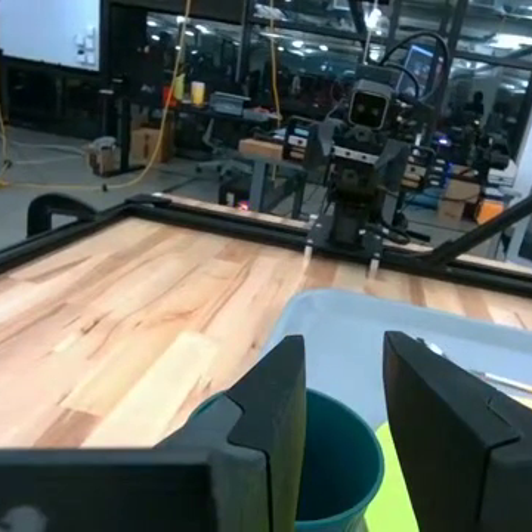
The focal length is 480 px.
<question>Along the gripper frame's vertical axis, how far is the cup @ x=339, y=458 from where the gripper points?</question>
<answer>Approximately 4.0 inches down.</answer>
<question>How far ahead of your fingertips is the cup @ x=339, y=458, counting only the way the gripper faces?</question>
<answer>Approx. 3.2 inches.</answer>
